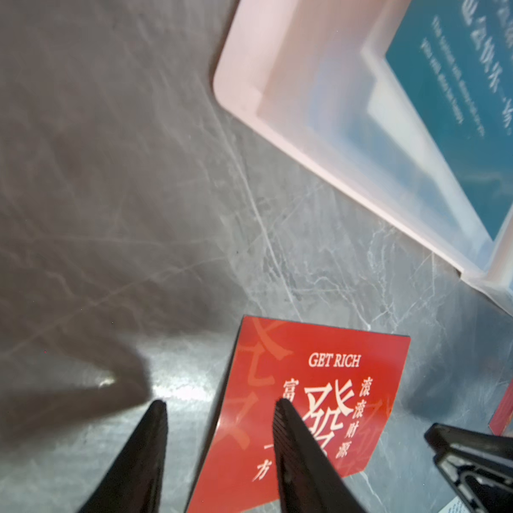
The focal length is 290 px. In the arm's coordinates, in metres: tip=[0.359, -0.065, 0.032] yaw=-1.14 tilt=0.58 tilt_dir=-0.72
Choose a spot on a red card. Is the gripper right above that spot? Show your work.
Red card: at (332, 369)
Spot straight below the gripper: (198, 381)
Offset right in the picture ≈ 0.078 m
Offset up in the picture ≈ -0.022 m (as if seen from straight overhead; perspective puts the point's pixel above the landing spot)
Picture right, in the arm's axes = (cos(yaw), sin(yaw)) = (cos(-1.14), sin(-1.14)) = (0.418, -0.909)
Picture up, in the arm's axes = (-sin(yaw), cos(yaw)) = (0.909, 0.418)
Move = offset right × picture right + offset up × picture up = 0.078 × (0.418, -0.909) + (-0.022) × (0.909, 0.418) = (0.013, -0.080) m
Target = tip + move = (0.359, -0.065) + (0.013, -0.080) = (0.372, -0.145) m
Length of the move = √(0.013² + (-0.080)²) = 0.081 m
Lined up (within 0.02 m)? 0.081 ≥ 0.02, so no
